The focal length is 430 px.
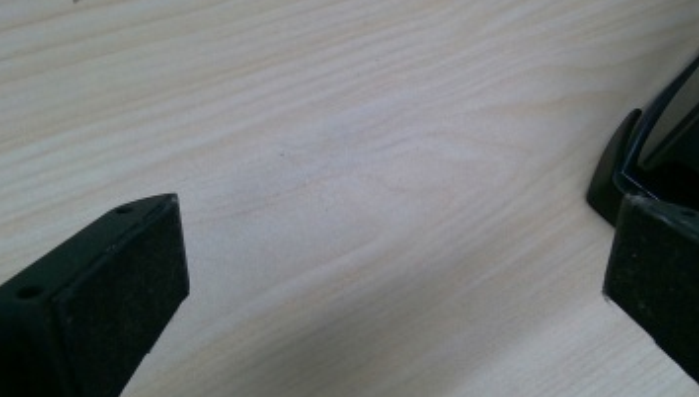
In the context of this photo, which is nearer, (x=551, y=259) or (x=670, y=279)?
(x=670, y=279)

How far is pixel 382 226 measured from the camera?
0.508ft

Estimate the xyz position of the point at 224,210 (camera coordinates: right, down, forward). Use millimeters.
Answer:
(-44, 4, 153)

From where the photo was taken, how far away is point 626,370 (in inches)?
5.55

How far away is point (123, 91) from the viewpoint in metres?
0.17

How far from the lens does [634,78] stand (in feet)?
0.62

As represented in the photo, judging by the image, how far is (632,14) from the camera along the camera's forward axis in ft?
0.67

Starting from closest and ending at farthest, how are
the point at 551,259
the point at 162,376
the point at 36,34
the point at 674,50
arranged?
the point at 162,376 < the point at 551,259 < the point at 36,34 < the point at 674,50

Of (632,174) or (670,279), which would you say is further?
(632,174)

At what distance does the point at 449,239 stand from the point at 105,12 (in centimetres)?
16.6

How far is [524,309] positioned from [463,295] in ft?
0.07

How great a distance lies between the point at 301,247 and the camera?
0.491 feet

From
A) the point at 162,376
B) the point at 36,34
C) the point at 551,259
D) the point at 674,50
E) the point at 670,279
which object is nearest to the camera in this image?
the point at 670,279

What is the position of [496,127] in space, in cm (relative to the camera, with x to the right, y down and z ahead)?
(6.0, -2.9, 17.4)

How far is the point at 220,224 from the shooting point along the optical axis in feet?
0.49

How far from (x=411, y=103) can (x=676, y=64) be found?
5.13 inches

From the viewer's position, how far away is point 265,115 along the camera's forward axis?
168 millimetres

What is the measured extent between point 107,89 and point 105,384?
0.13 m

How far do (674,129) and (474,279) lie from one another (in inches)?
3.29

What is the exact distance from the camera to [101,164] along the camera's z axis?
15.6cm

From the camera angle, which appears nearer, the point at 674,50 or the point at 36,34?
the point at 36,34

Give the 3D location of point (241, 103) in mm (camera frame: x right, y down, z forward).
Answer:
(-42, -37, 170)

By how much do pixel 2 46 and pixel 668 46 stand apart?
0.29 metres
